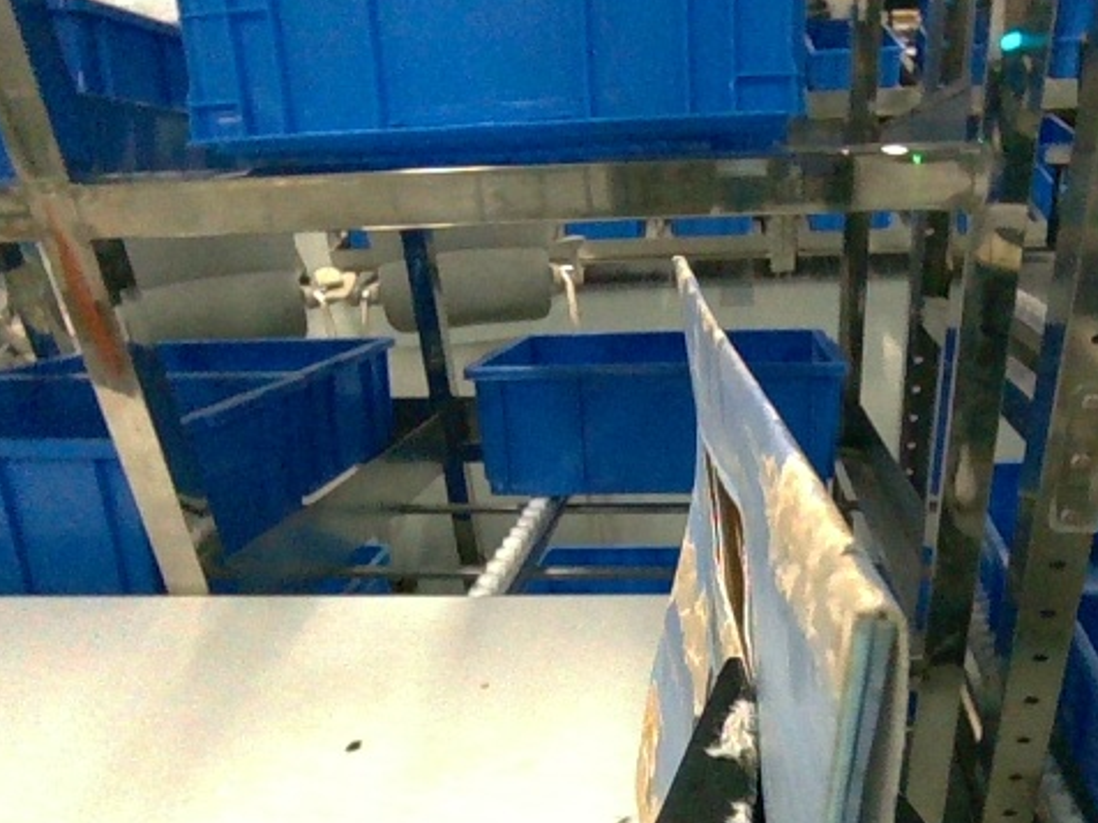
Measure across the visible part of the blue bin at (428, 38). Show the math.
True size ≈ 39.9 cm
Edge pixels: (185, 38), (801, 38)
Size in the image = 801 − 185 = 616 px
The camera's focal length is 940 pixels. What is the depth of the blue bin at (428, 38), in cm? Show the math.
Distance = focal length × true size / size in the image = 940 × 39.9 / 616 = 60.9 cm
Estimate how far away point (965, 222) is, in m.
0.620
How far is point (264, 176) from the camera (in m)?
0.661
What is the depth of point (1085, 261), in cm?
64.2
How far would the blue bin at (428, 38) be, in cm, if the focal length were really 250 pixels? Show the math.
Distance = focal length × true size / size in the image = 250 × 39.9 / 616 = 16.2 cm
